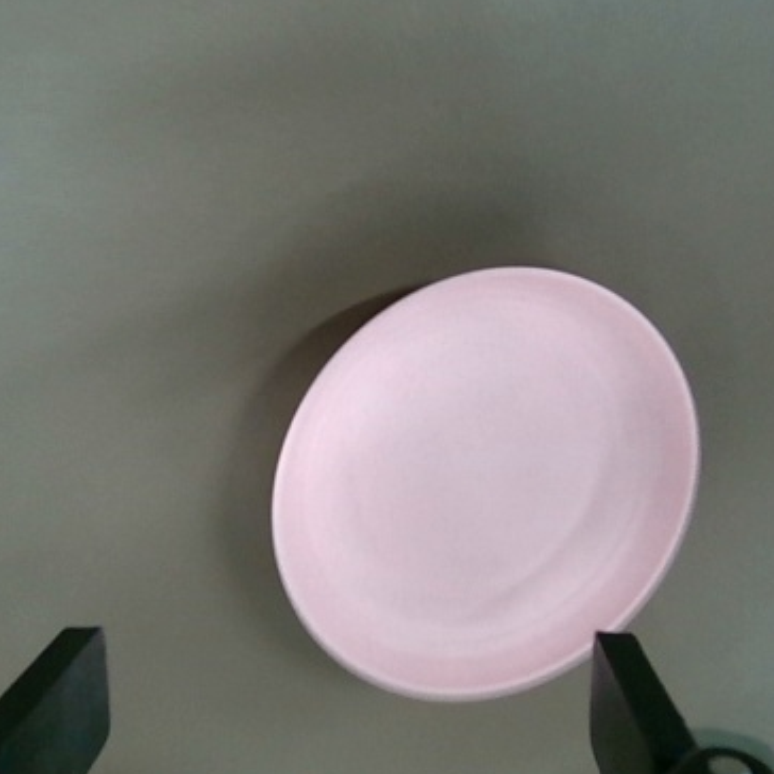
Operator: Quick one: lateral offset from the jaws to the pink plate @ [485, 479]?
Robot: 5.0 centimeters to the right.
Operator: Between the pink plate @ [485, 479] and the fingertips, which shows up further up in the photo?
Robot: The pink plate @ [485, 479].
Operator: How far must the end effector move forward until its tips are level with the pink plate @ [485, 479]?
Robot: Roughly 22.5 centimeters.
